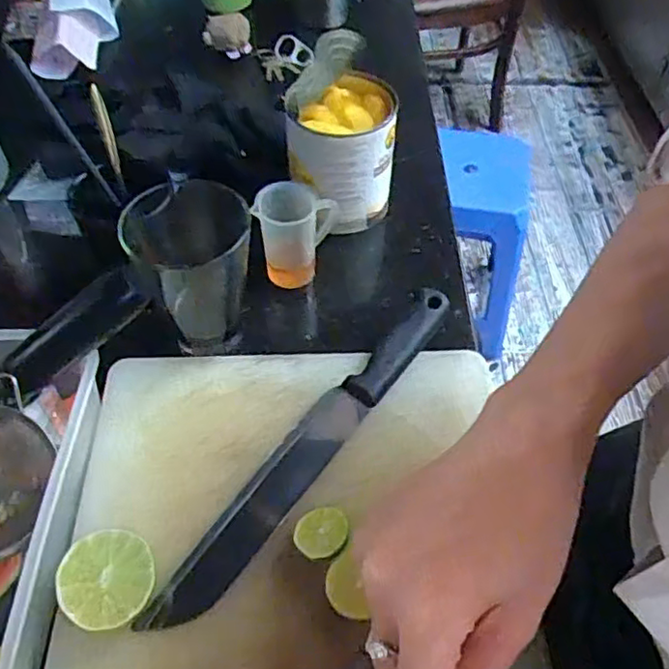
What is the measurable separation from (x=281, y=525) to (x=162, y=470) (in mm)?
98

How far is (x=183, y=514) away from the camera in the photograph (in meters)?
0.447

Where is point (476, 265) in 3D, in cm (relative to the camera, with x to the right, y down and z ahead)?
(39.4, -19.2, 180.8)

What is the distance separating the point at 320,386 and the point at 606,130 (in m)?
2.053

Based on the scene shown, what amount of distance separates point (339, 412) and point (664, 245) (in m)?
0.247

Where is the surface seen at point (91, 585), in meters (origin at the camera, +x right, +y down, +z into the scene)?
(-0.142, 0.146, 0.379)

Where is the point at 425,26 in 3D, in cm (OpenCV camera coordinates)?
(25.6, -86.1, 181.7)

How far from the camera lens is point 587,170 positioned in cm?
203.3

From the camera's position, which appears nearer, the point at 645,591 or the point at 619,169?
the point at 645,591

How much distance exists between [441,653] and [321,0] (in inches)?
38.17

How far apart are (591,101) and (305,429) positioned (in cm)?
225.5

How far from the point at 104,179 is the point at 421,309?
27.9cm

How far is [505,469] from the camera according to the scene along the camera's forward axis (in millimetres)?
246

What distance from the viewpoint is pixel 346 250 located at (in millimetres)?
623

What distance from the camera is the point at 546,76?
240.0 cm

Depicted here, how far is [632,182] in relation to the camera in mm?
1996

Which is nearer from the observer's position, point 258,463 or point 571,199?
point 258,463

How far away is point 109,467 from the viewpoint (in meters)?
0.465

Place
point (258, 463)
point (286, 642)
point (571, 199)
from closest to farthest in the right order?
point (286, 642) < point (258, 463) < point (571, 199)

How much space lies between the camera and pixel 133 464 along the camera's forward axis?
466 millimetres

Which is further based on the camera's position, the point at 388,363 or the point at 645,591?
the point at 388,363

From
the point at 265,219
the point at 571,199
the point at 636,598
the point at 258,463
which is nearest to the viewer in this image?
the point at 636,598

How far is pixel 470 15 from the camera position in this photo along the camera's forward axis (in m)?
1.917
